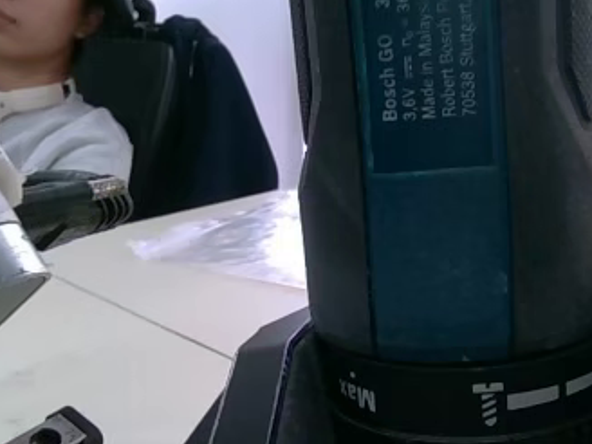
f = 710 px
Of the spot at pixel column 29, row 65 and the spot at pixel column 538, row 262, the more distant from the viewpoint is the spot at pixel column 29, row 65.
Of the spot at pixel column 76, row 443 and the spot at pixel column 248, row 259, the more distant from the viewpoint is the spot at pixel column 248, row 259.
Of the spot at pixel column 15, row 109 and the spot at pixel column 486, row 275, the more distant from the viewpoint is the spot at pixel column 15, row 109.
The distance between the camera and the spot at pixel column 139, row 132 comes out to 0.957 metres.
